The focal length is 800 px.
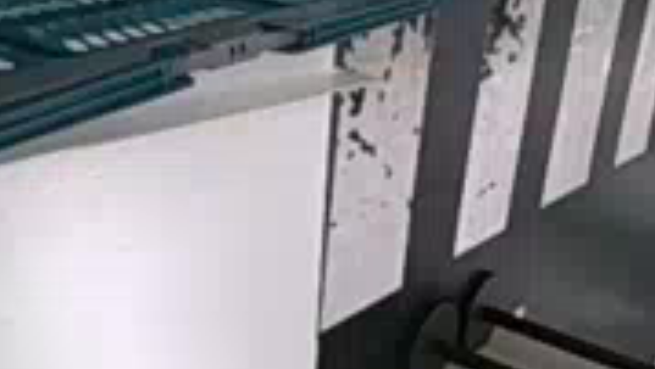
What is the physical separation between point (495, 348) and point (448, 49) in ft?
4.788

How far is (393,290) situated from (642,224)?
3023 millimetres

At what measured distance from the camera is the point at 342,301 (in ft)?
7.227

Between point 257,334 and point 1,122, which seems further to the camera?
point 257,334

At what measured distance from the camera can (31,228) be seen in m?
0.458

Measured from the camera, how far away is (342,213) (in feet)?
6.837

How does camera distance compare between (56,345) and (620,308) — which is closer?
(56,345)

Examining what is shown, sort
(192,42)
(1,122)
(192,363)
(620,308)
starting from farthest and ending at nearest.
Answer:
(620,308)
(192,363)
(192,42)
(1,122)

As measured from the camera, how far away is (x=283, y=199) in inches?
24.52

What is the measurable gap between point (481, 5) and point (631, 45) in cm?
159.9

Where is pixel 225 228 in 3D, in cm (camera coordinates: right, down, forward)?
(-7.0, 3.2, 58.1)

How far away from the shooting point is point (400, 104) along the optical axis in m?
2.162

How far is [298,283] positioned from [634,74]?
3.598m

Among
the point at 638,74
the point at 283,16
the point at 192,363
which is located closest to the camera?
the point at 283,16

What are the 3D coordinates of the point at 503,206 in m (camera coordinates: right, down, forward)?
(0.664, 0.083, 2.928)

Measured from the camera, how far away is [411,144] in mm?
2267

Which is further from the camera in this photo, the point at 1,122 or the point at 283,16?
the point at 283,16

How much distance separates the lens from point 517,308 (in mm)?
3402

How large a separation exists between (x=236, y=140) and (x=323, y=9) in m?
0.211

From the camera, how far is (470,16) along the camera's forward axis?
92.47 inches

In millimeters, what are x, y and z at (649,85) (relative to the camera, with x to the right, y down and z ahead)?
(1734, -536, 4103)

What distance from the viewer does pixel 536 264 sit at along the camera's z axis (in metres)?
3.419

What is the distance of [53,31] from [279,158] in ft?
0.915
